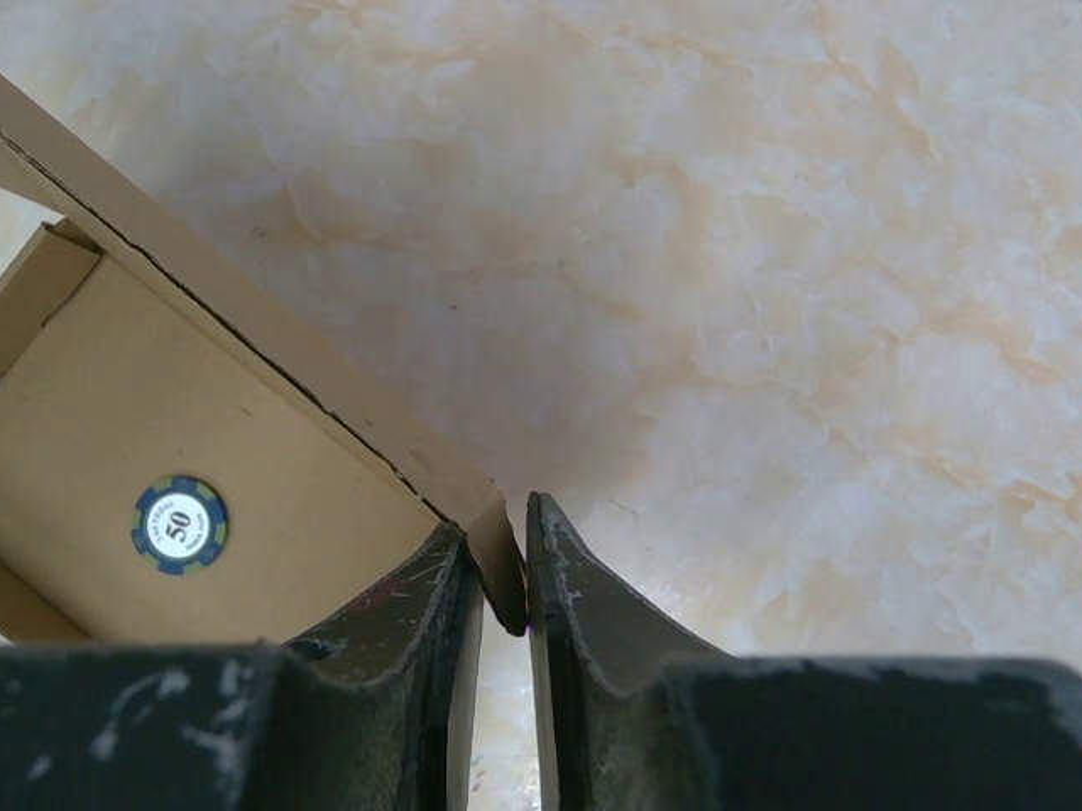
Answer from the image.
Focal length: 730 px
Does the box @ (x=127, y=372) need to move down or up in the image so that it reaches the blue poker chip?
down

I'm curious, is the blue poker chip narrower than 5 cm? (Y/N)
Y

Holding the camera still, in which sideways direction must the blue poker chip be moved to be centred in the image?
right

